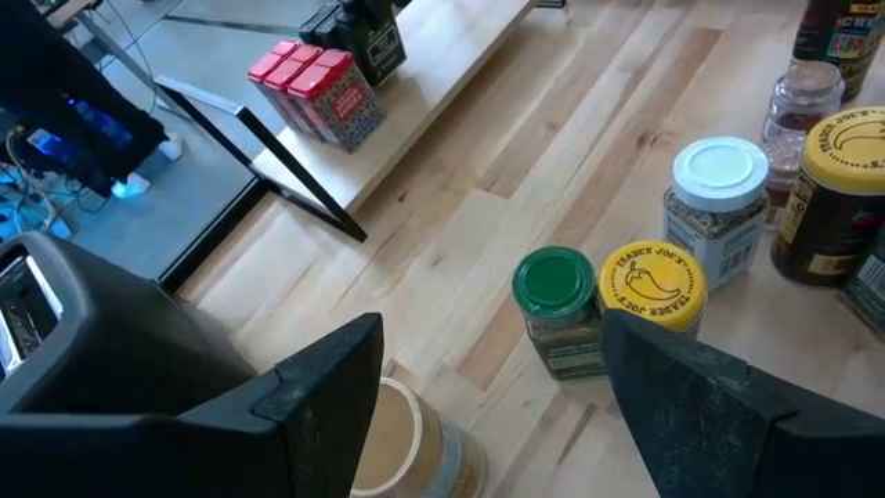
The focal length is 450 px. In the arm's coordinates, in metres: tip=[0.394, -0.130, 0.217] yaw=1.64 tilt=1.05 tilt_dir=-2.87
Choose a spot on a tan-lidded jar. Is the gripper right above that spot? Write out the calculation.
Tan-lidded jar: pixel (394, 436)
Going straight down, the gripper lands at: (582, 493)
Error right in the picture ≈ -0.080 m
Error up in the picture ≈ 0.014 m
Picture right, in the arm's axes = (cos(yaw), sin(yaw)) = (cos(1.64), sin(1.64)) = (-0.069, 0.998)
Picture up, in the arm's axes = (-sin(yaw), cos(yaw)) = (-0.998, -0.069)
Move = error right · picture right + error up · picture up = -0.080 · (-0.069, 0.998) + 0.014 · (-0.998, -0.069) = (-0.008, -0.081) m
Target = tip + move = (0.394, -0.130) + (-0.008, -0.081) = (0.386, -0.211) m
Distance to move = √((-0.008)² + (-0.081)²) = 0.081 m
Lined up (within 0.02 m)? 0.081 ≥ 0.02, so no
